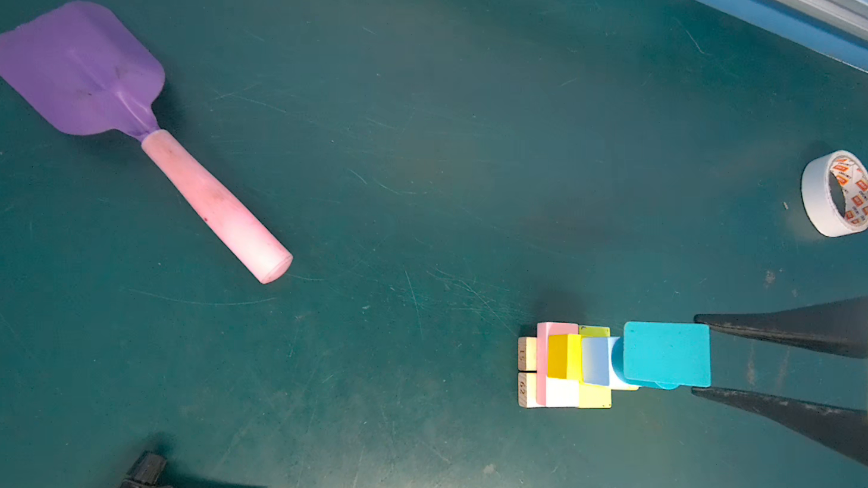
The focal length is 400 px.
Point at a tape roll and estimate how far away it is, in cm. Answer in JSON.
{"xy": [834, 221], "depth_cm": 46.6}
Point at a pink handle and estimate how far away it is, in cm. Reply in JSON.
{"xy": [231, 221], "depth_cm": 24.6}
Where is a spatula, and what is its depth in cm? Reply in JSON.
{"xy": [81, 69], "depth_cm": 23.4}
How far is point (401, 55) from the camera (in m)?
0.326
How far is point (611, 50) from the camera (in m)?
0.404
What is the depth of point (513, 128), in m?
0.354
